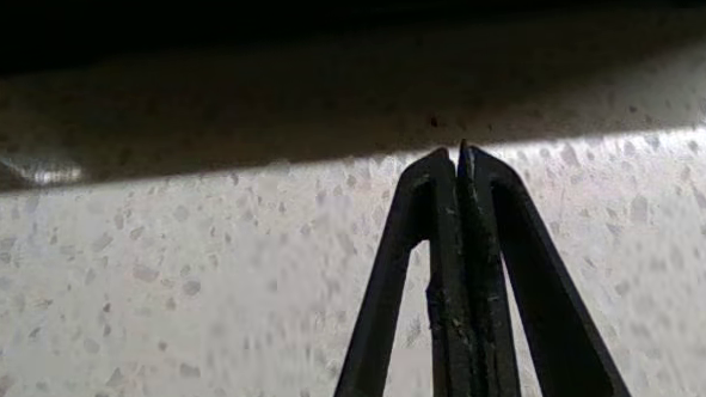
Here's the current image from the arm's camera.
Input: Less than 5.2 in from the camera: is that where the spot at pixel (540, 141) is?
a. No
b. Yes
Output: a
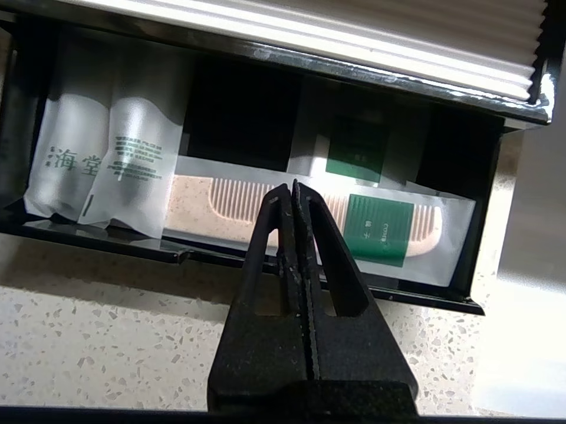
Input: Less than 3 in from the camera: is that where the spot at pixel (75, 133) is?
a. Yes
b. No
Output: b
